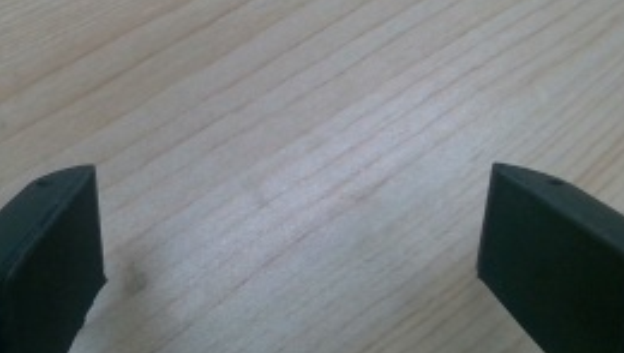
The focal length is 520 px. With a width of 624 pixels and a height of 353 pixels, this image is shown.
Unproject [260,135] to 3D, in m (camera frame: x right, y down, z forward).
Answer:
(-0.014, -0.011, 0.137)

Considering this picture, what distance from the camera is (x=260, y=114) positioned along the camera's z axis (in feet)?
0.46

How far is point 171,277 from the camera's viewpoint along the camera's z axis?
12.1 cm

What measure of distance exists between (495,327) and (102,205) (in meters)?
0.10

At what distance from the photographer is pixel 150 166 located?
13.0cm

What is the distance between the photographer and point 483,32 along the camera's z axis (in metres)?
0.16

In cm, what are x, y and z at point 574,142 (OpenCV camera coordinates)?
(6.8, -0.9, 14.8)

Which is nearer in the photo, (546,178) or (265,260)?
(546,178)

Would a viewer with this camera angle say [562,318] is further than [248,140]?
No

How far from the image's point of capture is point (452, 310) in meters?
0.13

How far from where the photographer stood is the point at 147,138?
0.435 ft

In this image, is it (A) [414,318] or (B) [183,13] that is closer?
(A) [414,318]

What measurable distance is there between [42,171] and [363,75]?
9.0 centimetres

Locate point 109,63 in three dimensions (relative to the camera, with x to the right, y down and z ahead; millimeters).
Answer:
(-57, -32, 139)

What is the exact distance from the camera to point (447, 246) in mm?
133

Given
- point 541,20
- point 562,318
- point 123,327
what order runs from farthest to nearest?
point 541,20 > point 123,327 > point 562,318

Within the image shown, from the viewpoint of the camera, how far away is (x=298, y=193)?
133 millimetres

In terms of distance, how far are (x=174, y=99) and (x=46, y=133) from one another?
35 millimetres

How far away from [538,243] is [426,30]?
8.6cm

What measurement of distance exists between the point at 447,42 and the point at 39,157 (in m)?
0.12

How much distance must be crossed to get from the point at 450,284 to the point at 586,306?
5.1cm

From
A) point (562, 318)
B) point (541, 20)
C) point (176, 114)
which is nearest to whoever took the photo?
point (562, 318)

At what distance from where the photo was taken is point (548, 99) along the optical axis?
5.98 inches
